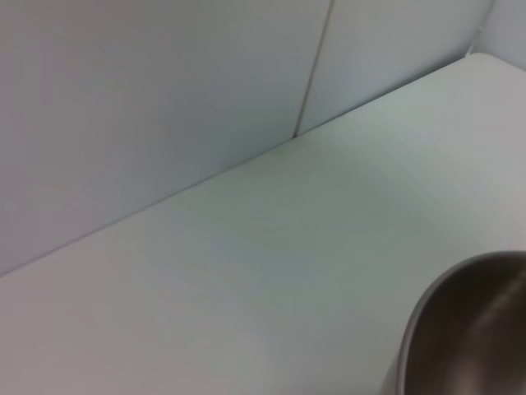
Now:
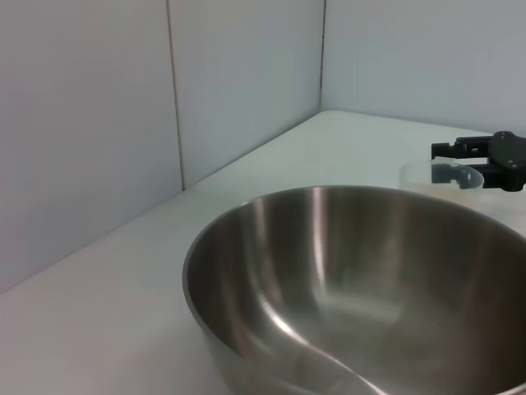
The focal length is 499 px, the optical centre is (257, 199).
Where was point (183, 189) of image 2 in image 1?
[295, 136]
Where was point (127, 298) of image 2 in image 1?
[209, 308]
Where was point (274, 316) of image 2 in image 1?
out of view
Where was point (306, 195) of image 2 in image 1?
[507, 269]
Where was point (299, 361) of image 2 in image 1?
out of view
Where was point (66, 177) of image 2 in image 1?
[164, 118]
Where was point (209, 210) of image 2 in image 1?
[325, 182]
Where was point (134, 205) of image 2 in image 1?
[234, 154]
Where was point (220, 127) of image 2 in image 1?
[363, 63]
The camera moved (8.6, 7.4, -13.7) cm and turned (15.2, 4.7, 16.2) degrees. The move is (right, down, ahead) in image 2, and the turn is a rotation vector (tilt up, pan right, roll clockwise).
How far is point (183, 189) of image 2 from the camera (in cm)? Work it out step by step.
Match in image 1: (295, 136)
Lens distortion: small
Corrected for the turn = (295, 136) rotated by (-15.2, -4.7, -16.2) degrees = (254, 265)
Shift in y = 265 − 189 = 76 px
Pixels from centre = 265 − 199 = 66 px
Depth = (focal length × move down − pixels from centre × move ahead) ÷ shift = (499 × 7.4 − 66 × (-13.7)) ÷ 76 = (3692.6 − (-904.2)) ÷ 76 = 4596.8 ÷ 76 = 60.5 cm
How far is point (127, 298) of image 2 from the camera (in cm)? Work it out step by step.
Match in image 1: (209, 308)
Lens distortion: small
Corrected for the turn = (209, 308) rotated by (-15.2, -4.7, -16.2) degrees = (217, 476)
Shift in y = 476 − 298 = 178 px
Pixels from centre = 476 − 199 = 277 px
Depth = (focal length × move down − pixels from centre × move ahead) ÷ shift = (499 × 7.4 − 277 × (-13.7)) ÷ 178 = (3692.6 − (-3794.9)) ÷ 178 = 7487.5 ÷ 178 = 42.1 cm
